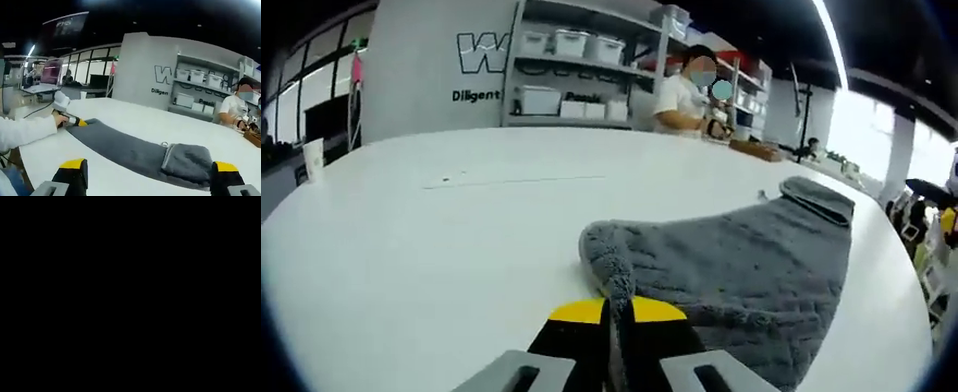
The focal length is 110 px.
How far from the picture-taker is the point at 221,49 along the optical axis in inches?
80.27

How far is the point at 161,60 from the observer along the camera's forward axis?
2.795 m

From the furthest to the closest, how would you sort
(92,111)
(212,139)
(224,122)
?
(224,122), (92,111), (212,139)

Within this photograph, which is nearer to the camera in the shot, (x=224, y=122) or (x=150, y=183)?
(x=150, y=183)

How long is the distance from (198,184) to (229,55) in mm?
3370

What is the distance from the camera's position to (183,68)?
2.516 metres

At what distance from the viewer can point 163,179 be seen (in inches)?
8.00

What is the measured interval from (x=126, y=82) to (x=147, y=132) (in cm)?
271.0

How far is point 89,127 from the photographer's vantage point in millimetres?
445

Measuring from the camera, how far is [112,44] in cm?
405.2

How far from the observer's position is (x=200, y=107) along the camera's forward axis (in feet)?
6.527

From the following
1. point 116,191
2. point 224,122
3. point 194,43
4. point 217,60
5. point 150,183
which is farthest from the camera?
point 194,43

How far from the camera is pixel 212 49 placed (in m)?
2.157

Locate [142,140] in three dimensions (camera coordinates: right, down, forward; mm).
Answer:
(45, 166, 403)

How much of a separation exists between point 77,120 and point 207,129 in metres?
0.860

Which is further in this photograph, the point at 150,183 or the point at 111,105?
the point at 111,105

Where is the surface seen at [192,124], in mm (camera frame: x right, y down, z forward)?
(486, 205, 756)

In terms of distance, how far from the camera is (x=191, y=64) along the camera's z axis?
95.26 inches

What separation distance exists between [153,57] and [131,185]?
3073mm

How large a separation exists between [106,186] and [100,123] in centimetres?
35.3

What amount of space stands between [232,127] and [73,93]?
9.886 ft

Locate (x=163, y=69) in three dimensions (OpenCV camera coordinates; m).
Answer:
(0.856, -0.788, 2.783)

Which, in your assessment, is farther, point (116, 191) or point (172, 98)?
point (172, 98)
